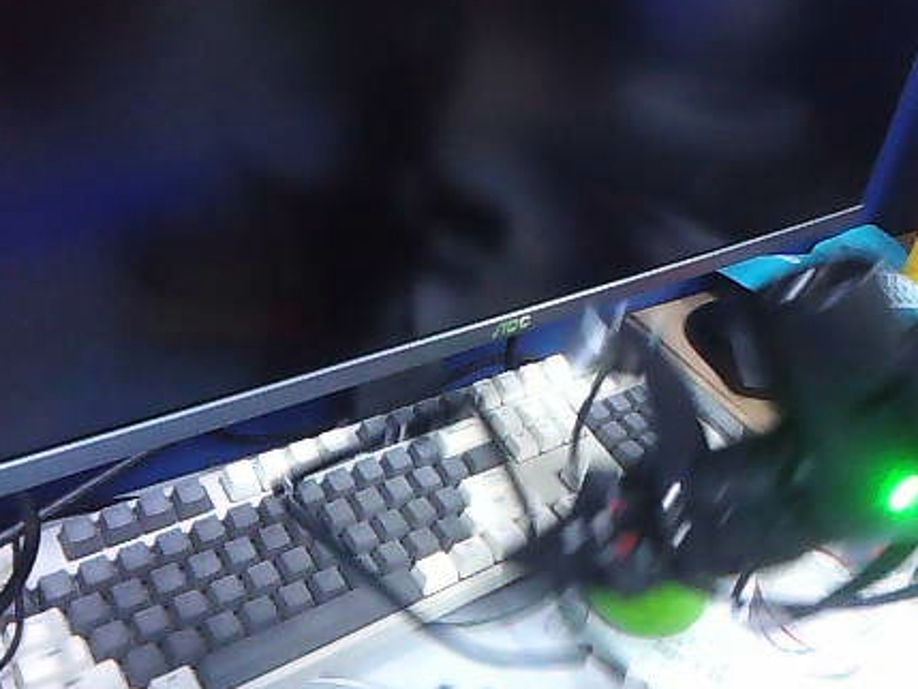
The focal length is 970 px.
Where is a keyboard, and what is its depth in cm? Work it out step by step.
Position in the image: (178, 602)
Edge pixels: (3, 687), (574, 412)
Span in the image = √((574 - 3)² + (687 - 412)²) = 634 px
Physical span ≈ 35.4 cm
Distance from the camera = focal length × physical span / span in the image = 970 × 35.4 / 634 = 54.2 cm
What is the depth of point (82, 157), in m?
0.323
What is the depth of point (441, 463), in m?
0.602
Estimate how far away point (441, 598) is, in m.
0.540
